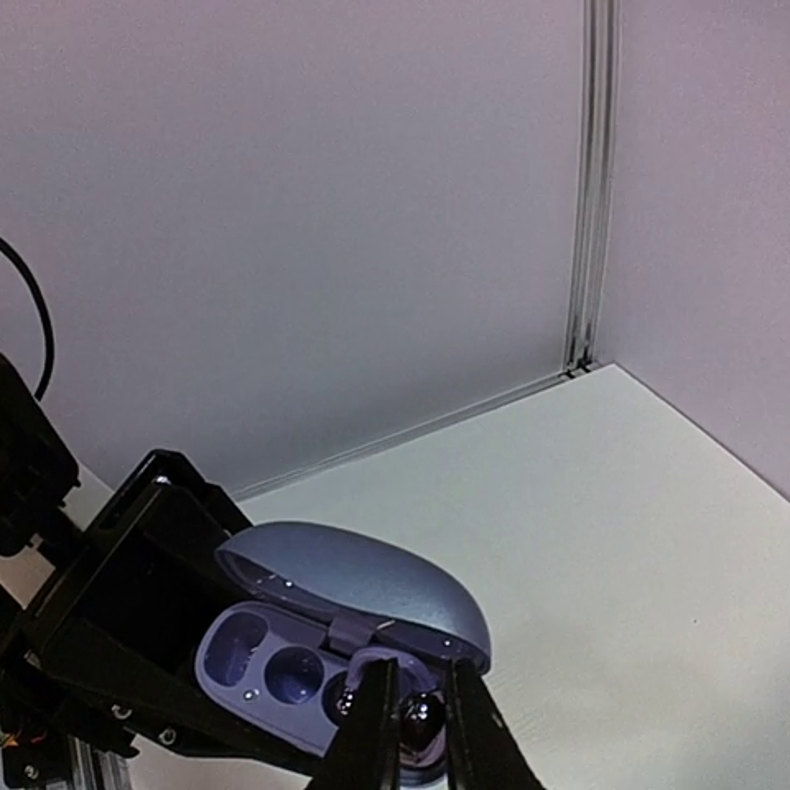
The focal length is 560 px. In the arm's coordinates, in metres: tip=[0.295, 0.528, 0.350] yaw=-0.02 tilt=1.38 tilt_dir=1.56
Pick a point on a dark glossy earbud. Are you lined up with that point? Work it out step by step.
Dark glossy earbud: pixel (427, 728)
Where the gripper would land if it went straight down: (421, 691)
Error right in the picture: about 0.001 m
Error up in the picture: about -0.006 m
Picture right, in the arm's axes = (cos(yaw), sin(yaw)) = (cos(-0.02), sin(-0.02)) = (1.000, -0.020)
Picture up, in the arm's axes = (-sin(yaw), cos(yaw)) = (0.020, 1.000)
Move = error right * picture right + error up * picture up = 0.001 * (1.000, -0.020) + (-0.006) * (0.020, 1.000) = (0.001, -0.006) m
Target = tip + move = (0.295, 0.528) + (0.001, -0.006) = (0.296, 0.522) m
Distance to move = sqrt(0.001^2 + (-0.006)^2) = 0.006 m
Lined up (within 0.02 m)? 0.006 < 0.02, so yes
